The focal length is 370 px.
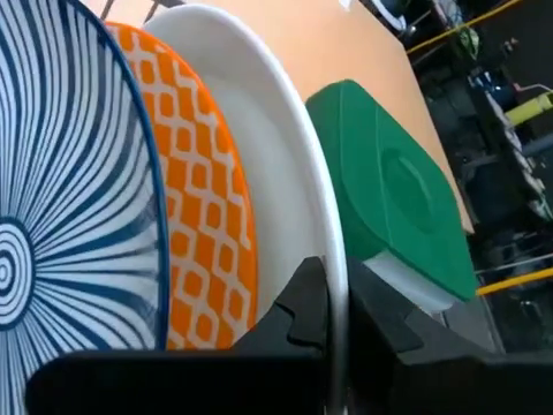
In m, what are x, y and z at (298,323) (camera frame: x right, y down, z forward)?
(0.004, 0.020, 0.065)

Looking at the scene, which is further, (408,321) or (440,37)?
(440,37)

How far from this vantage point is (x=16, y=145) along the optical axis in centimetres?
14.3

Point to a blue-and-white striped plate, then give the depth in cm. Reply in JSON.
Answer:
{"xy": [20, 232], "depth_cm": 14.4}

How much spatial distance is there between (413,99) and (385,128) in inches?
36.69

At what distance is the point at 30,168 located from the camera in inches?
5.53

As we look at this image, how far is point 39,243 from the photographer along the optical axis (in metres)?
0.138

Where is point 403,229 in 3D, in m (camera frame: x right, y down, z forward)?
(0.078, 0.014, 0.227)

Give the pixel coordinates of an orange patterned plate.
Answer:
(204, 232)

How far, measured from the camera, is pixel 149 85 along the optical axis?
0.132m

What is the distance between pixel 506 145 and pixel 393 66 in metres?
0.822

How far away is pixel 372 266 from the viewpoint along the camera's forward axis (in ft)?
0.699

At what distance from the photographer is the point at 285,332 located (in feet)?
0.206

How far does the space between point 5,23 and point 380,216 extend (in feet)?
0.623

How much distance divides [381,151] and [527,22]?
8.423 ft

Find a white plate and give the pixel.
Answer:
(262, 138)

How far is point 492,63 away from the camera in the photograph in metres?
1.999

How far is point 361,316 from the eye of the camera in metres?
0.072

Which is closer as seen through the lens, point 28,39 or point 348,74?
point 28,39

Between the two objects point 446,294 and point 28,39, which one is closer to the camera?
point 28,39
